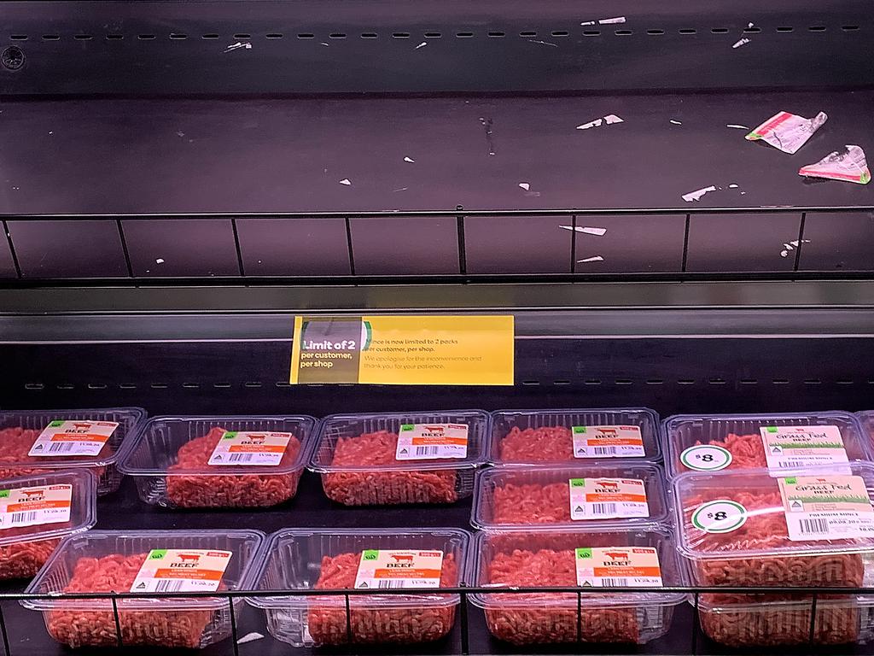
The yellow price sign is how far from the camera?
1.22 meters
How long do you think the plastic lid of tray near (142, 548) is?
0.24 meters
Estimate the true distance between the yellow price sign near (403, 350) and the white product label near (182, 571).
0.35 meters
